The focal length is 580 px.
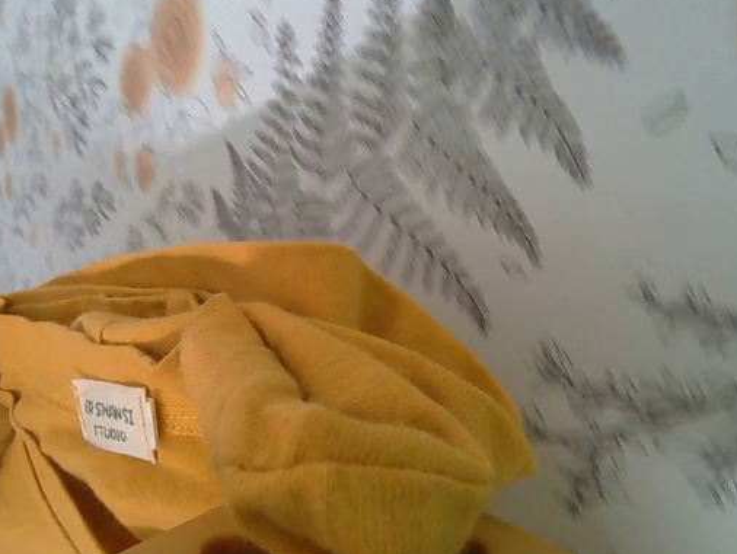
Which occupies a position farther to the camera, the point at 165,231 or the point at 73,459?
the point at 165,231

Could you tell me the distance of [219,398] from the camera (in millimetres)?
76

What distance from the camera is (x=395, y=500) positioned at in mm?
61

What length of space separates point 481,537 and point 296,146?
0.125m

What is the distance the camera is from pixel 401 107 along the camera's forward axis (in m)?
0.138

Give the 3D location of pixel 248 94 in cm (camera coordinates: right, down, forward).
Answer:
(-3.8, -5.8, 18.3)

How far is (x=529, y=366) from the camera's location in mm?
120

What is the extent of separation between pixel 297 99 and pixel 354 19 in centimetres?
2.9

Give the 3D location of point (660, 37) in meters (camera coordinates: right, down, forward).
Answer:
(0.048, -0.039, 0.097)

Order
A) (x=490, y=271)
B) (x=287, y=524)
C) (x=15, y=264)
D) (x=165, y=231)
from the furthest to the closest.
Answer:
1. (x=15, y=264)
2. (x=165, y=231)
3. (x=490, y=271)
4. (x=287, y=524)

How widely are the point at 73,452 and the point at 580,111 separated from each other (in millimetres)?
149

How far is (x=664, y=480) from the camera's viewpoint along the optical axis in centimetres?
10.2

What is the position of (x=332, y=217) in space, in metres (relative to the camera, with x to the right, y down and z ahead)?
(-0.010, -0.016, 0.159)

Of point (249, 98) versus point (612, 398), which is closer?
point (612, 398)

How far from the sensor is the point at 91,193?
0.970ft

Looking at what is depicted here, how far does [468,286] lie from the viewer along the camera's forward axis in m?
0.129

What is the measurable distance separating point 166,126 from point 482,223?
15.3 cm

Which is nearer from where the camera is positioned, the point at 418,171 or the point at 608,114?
the point at 608,114

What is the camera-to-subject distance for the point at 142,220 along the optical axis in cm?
25.1

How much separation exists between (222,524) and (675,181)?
0.088 m

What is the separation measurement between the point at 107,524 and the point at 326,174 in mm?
118

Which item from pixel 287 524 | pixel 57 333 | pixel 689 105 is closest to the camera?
pixel 287 524

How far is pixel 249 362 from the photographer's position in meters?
0.079
